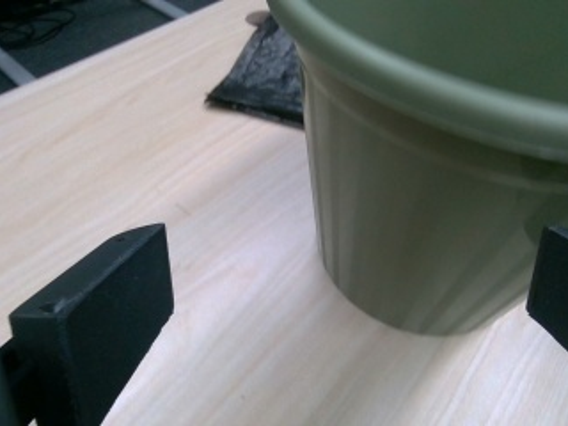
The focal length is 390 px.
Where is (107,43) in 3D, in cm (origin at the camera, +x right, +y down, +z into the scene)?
(-75.6, -73.2, 171.0)

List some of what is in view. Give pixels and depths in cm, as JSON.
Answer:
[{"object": "table", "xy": [116, 167], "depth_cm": 35.9}]

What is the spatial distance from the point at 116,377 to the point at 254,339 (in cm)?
19.7

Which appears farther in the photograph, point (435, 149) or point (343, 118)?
point (343, 118)

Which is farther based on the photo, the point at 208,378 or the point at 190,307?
the point at 190,307

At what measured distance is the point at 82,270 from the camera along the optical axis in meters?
0.069

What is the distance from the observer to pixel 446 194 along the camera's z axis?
13.4cm

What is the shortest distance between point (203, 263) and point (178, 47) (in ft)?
1.035

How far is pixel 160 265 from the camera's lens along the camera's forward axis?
3.27 inches

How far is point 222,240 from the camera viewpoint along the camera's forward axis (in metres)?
0.307

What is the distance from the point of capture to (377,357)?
0.809 ft

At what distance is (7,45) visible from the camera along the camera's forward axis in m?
1.720

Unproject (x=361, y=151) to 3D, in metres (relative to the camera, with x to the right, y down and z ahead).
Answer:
(0.030, -0.024, 0.146)

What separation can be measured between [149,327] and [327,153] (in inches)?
4.44

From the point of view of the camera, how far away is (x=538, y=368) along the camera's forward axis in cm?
23.6

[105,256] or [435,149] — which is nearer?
[105,256]

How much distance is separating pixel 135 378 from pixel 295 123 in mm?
263

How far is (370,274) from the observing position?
0.215m
